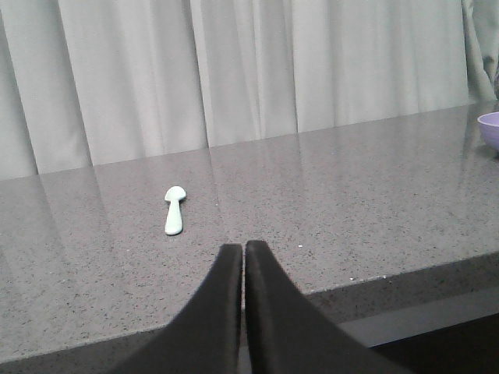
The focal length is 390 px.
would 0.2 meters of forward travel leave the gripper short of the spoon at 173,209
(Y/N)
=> Y.
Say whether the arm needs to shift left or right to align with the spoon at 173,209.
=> left
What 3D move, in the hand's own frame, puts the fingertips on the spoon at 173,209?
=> 0.090 meters left / 0.179 meters down / 0.389 meters forward.
